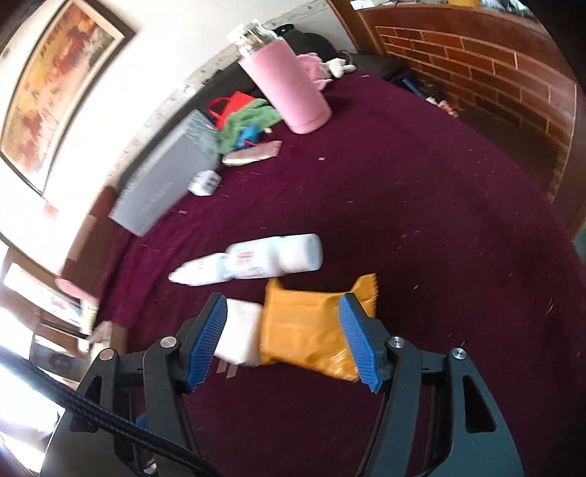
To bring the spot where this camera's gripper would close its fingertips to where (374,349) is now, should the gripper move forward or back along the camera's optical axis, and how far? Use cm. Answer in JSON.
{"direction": "back", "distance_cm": 5.9}

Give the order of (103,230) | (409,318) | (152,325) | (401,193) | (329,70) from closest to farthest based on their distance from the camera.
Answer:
(409,318)
(401,193)
(152,325)
(329,70)
(103,230)

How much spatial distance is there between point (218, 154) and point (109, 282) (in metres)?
0.435

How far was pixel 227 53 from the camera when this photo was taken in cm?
106.3

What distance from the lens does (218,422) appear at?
0.145 meters

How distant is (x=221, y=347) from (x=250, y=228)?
0.136 m

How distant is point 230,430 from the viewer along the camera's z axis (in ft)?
0.447

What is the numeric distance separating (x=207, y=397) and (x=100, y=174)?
208.4 cm

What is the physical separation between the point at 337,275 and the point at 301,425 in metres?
0.115

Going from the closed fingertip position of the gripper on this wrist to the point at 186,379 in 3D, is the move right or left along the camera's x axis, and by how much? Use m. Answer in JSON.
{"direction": "left", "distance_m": 0.033}

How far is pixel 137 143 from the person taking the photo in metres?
1.357

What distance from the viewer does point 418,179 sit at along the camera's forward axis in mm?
161

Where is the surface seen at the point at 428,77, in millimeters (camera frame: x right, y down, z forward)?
(580, -644, 570)

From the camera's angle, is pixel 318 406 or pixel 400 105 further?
pixel 400 105

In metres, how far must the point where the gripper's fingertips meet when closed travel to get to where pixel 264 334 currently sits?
0.034

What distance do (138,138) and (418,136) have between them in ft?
5.942

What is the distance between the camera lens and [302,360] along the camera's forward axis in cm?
12.6

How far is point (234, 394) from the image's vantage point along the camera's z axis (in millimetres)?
155

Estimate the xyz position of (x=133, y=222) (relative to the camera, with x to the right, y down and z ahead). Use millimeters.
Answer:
(-343, -40, 441)

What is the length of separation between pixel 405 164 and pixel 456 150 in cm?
5.4

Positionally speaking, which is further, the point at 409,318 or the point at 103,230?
the point at 103,230

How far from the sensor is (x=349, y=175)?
20.9 centimetres

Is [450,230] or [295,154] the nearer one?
[450,230]

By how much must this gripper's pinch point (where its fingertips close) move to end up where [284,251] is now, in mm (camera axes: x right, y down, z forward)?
(1, -28, 40)

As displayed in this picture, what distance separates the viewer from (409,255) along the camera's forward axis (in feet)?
0.458

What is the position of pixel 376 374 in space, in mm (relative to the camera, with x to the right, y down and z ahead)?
(32, 46, 62)

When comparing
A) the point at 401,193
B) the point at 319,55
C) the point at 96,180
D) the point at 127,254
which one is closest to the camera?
the point at 401,193
